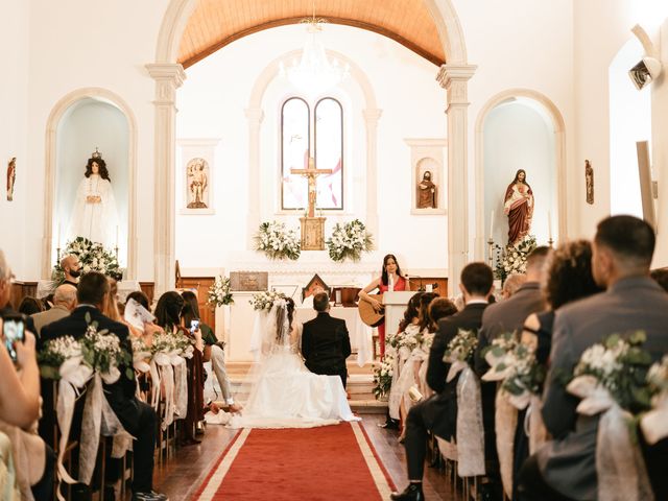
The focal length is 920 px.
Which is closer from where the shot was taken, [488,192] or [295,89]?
[488,192]

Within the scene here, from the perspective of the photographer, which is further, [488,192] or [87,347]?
[488,192]

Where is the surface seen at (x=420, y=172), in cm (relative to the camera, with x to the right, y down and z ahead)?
(166, -150, 1780)

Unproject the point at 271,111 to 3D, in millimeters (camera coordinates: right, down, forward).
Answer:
(-1215, -2726, 18062)

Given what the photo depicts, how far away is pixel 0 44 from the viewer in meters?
10.5

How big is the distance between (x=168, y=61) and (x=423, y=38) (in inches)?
268

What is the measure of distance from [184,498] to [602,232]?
3400mm

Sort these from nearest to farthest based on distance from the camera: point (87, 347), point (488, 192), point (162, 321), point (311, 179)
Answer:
point (87, 347) → point (162, 321) → point (488, 192) → point (311, 179)

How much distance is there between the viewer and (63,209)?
40.2 ft

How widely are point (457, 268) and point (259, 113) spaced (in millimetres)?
7694

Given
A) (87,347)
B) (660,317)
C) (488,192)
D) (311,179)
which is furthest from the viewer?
(311,179)

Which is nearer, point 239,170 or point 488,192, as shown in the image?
point 488,192

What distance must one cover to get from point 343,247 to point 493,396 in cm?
1190

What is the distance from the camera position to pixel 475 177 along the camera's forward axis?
37.7 feet

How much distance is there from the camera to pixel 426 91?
58.5 feet

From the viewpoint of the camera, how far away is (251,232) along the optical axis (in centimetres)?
1748

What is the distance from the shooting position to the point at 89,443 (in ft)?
15.4

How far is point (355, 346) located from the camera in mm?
12719

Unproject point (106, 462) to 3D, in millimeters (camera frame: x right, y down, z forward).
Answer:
(-1348, 1262, 5484)

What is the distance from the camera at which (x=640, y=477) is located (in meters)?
2.70

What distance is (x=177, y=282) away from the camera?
1661 cm

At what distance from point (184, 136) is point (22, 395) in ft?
49.8

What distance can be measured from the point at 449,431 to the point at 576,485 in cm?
202
